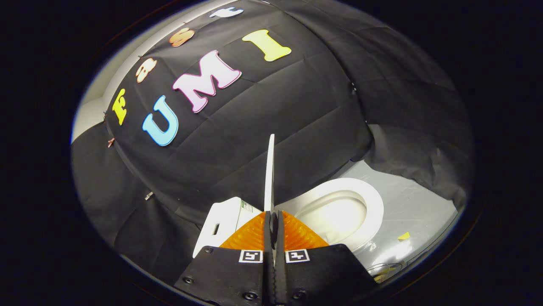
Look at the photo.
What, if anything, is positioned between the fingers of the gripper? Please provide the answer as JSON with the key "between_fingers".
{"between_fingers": "a thin, upright white object"}
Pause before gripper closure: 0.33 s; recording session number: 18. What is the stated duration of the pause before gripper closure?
The stated pause before gripper closure is 0.33 s.
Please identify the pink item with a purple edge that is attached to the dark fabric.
It is a decorative letter M.
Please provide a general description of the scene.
The photograph is a wide, circular view taken from a gripper facing a backdrop of black fabric decorated with colourful letters. Several white items, including one with an oval rim, are situated near the gripper on and around a grey surface.
Give the depth of the spot near <225, 219> relative to the camera. Answer in inches.
18.1in
